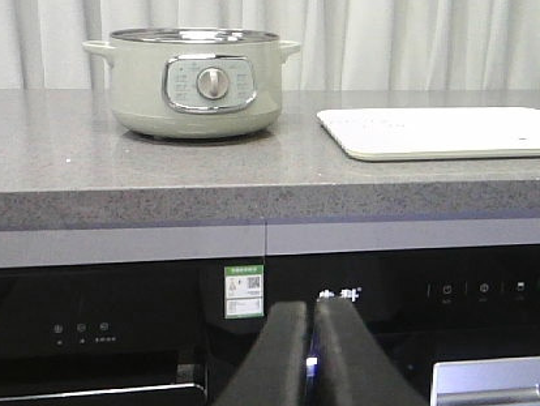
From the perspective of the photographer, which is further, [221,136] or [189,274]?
[221,136]

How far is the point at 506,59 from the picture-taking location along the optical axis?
133.1 centimetres

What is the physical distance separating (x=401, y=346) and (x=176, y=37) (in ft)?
1.88

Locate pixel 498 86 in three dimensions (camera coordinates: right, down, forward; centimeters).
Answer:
(48.4, -24.6, 133.7)

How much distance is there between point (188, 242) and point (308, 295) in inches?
5.99

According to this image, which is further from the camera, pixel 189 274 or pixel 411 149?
pixel 411 149

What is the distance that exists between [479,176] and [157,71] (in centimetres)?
41.2

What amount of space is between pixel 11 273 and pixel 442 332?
493mm

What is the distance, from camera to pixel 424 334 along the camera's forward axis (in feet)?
2.53

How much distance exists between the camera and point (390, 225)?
721 mm

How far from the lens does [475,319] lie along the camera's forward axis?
2.547 ft

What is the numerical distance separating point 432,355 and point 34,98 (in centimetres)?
80.1

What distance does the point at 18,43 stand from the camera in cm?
124.4

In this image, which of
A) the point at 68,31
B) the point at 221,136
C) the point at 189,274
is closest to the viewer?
the point at 189,274

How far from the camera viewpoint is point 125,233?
69.1cm

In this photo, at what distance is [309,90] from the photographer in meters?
1.29

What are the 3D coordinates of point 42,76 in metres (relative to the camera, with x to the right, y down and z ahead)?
(-0.435, -0.244, 1.262)

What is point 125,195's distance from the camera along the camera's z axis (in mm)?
667

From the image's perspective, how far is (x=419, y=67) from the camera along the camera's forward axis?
131.5 centimetres

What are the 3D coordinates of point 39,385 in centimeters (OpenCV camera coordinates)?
(-25.3, 20.1, 74.1)

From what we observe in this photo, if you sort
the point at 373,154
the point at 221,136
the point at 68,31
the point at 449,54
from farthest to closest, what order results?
the point at 449,54
the point at 68,31
the point at 221,136
the point at 373,154

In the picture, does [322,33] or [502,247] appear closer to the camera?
[502,247]

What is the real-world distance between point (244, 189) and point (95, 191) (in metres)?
0.15
